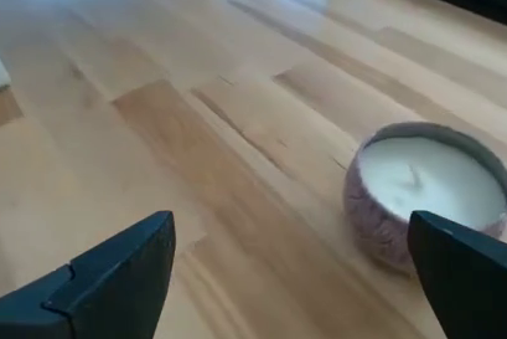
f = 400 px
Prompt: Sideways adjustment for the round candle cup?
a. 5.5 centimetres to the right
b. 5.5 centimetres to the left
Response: a

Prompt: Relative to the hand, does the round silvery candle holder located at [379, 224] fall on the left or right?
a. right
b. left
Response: a

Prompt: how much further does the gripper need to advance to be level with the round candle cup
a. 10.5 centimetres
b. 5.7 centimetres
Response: b

